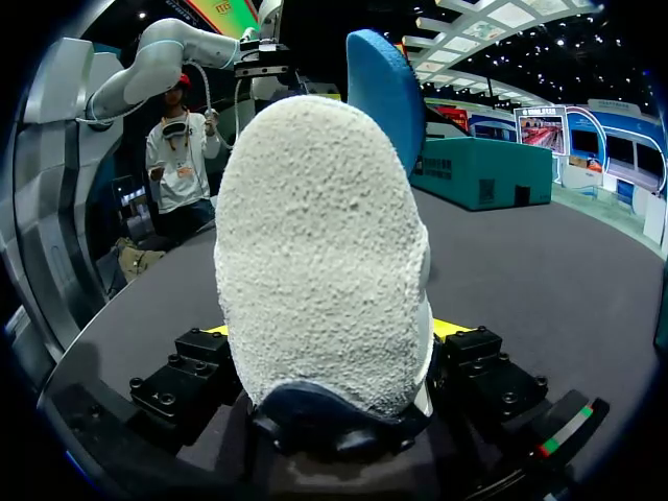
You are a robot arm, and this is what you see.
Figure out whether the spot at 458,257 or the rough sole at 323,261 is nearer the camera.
The rough sole at 323,261 is closest.

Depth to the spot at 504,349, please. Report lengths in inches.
The camera is 3.9 in from the spot at 504,349.

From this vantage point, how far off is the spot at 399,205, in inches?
2.1 in.

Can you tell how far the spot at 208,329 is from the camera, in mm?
Its depth is about 156 mm.

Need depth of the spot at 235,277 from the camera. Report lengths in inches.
Somewhere near 2.2 in.

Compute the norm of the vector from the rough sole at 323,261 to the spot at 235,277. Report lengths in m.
Estimated: 0.026 m.

